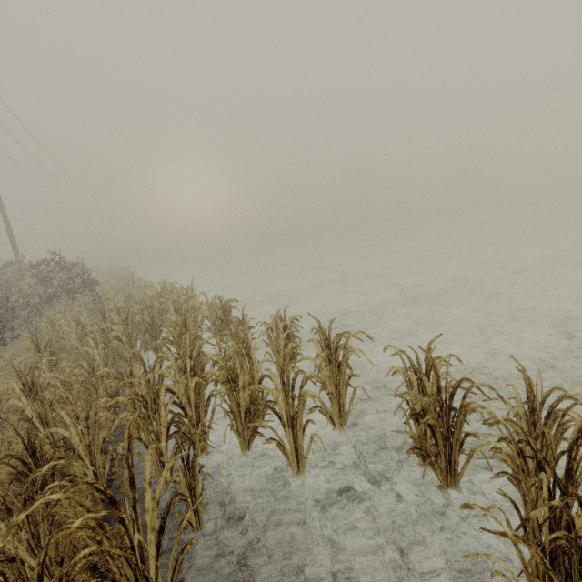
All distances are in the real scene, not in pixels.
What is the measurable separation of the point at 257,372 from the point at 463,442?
288 centimetres

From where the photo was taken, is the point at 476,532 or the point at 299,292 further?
the point at 299,292

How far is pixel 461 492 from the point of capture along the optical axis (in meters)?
3.39

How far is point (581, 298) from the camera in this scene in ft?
27.1

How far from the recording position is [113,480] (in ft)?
13.8

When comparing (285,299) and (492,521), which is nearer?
(492,521)

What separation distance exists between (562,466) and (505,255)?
14338mm

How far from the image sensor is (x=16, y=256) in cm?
1642

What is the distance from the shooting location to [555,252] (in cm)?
1402

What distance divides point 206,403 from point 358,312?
22.4ft

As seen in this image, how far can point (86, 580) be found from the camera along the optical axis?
1963 mm

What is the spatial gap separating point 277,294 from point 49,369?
9.72 m

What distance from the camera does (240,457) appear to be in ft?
14.4

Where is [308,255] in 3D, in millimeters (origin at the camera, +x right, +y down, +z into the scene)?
(1714, -3384, 28125)

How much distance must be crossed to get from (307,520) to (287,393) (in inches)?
54.8

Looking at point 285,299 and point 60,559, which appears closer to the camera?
point 60,559

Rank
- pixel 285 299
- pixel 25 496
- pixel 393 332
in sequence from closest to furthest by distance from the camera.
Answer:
pixel 25 496, pixel 393 332, pixel 285 299

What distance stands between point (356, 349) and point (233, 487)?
2.48 metres

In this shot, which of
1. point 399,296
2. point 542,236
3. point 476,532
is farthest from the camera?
point 542,236

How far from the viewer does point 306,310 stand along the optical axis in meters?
11.2

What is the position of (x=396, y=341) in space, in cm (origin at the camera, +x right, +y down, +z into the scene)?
(272, 130, 747)
